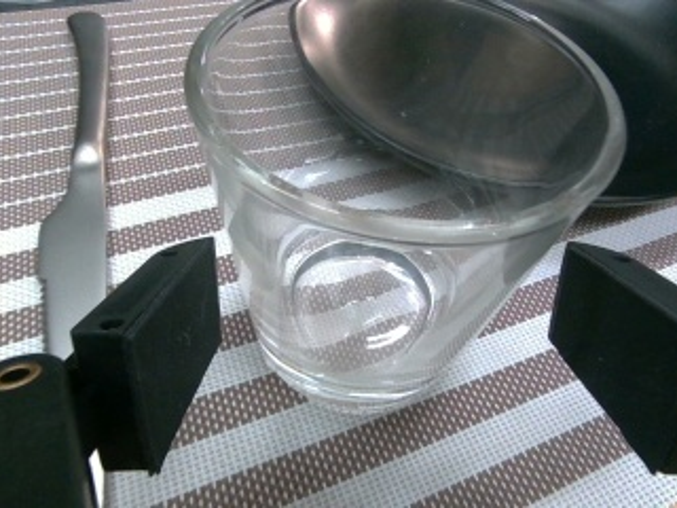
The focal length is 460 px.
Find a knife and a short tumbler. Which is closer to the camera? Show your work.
Knife: at (72, 269), depth ≈ 14.5 cm
Short tumbler: at (386, 248), depth ≈ 6.3 cm
Compare the depths: 6.3 < 14.5
Answer: short tumbler
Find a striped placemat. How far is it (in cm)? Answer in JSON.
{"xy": [508, 441], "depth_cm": 12.7}
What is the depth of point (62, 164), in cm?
17.5
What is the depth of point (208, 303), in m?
0.091
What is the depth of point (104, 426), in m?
0.069
